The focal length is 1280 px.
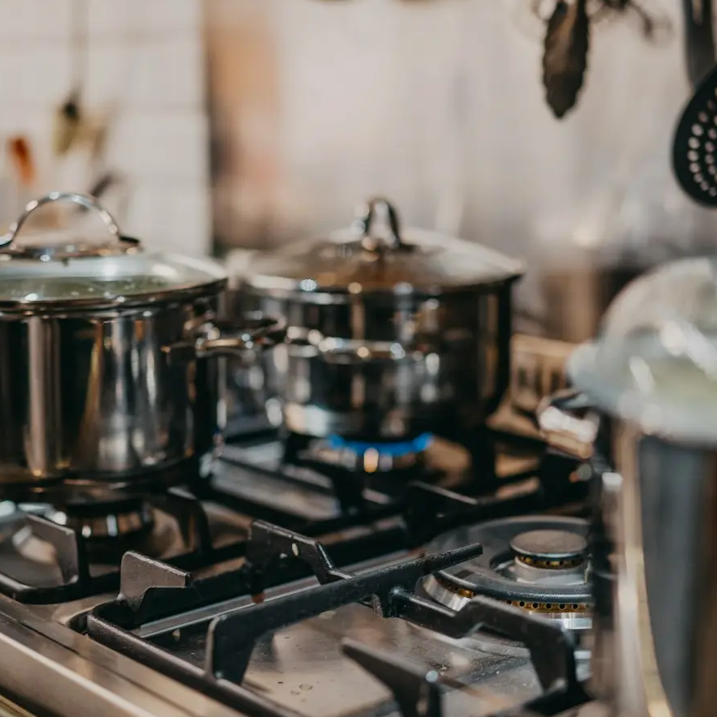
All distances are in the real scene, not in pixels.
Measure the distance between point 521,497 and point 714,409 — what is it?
64 cm

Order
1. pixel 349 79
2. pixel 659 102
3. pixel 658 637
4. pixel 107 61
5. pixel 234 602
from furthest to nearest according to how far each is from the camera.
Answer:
pixel 107 61, pixel 349 79, pixel 659 102, pixel 234 602, pixel 658 637

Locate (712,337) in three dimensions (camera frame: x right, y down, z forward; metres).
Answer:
(0.18, -0.01, 0.65)

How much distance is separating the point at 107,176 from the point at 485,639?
1.34 metres

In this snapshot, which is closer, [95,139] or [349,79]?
[349,79]

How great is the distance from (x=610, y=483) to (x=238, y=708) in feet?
1.03

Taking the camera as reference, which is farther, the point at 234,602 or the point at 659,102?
the point at 659,102

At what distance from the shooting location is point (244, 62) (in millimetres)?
1845

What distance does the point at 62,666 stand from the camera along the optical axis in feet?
2.97

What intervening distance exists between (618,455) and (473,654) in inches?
13.6

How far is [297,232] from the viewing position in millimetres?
1801

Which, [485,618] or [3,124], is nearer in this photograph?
[485,618]

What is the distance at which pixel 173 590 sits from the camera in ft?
3.27

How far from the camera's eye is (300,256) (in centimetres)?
133

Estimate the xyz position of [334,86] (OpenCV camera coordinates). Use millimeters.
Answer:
(-32, -363, 1719)

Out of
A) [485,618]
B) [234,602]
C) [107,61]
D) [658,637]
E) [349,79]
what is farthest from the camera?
[107,61]

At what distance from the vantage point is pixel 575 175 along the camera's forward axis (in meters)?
1.44

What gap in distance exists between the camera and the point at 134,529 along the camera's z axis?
1264mm

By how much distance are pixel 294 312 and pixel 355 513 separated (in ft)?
0.69

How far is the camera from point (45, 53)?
2.23 metres

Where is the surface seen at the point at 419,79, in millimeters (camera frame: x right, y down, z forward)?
(76, -348, 1604)

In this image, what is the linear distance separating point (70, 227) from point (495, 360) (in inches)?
42.6

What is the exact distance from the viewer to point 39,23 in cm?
224
